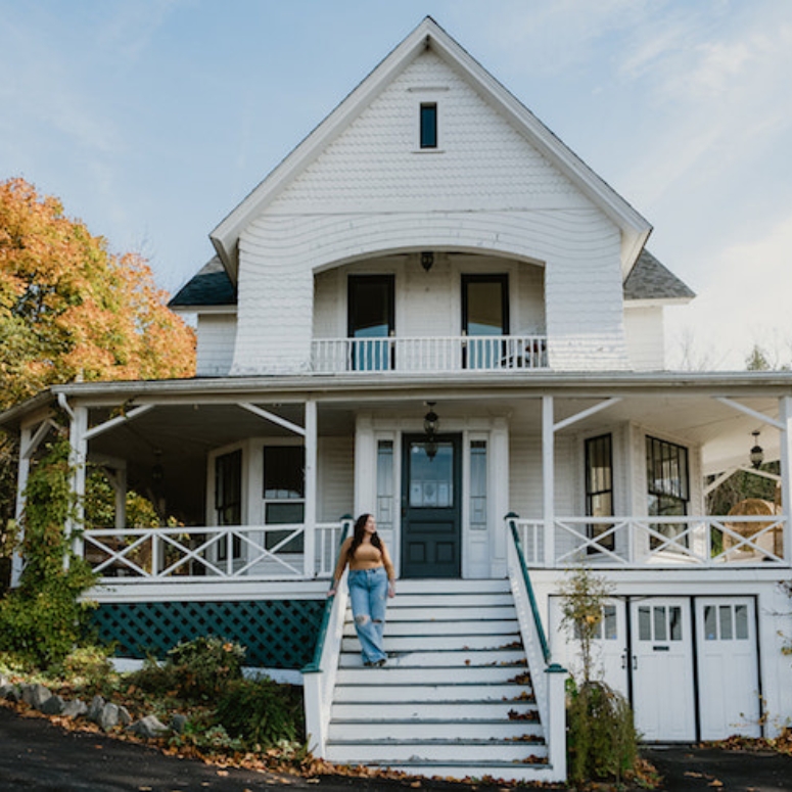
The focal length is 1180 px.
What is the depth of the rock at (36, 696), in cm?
1302.7
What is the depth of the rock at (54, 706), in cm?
1284.4
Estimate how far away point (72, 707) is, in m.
12.73
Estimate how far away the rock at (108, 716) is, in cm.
1230.5
